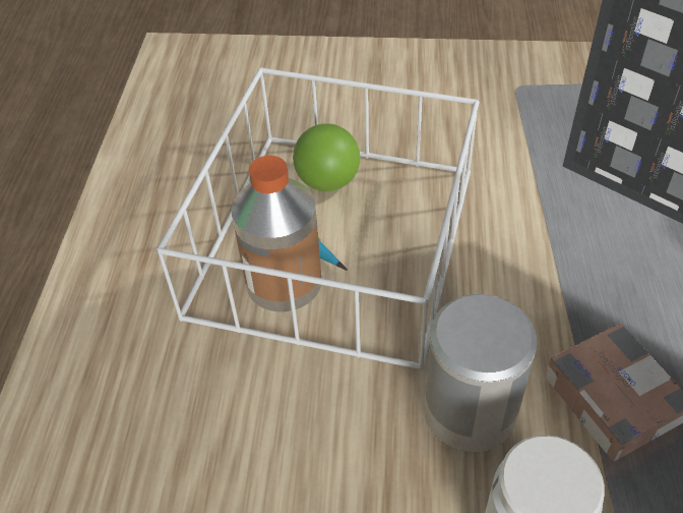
Tell me the distance between the camera and the bottle near (276,234). Measure in mm. It's roughly 625 millimetres from the lens.
How far away does the box near (618,391) sit from the point where this was shot? Measure in mm. Somewhere near 597 millimetres.
Tell me how far into the scene the surface at (429,170) sits, measured from the camera. Measure in mm. The camera is 811 millimetres from the surface at (429,170).
Range to the ball near (326,157)? Measure in mm. Roughly 746 millimetres.
What distance is the can near (478,371) from the camera at? Measure in mm. I'd say 522 millimetres.
What's the range from the camera to the surface at (660,170)? Measure in mm. The depth is 619 millimetres.
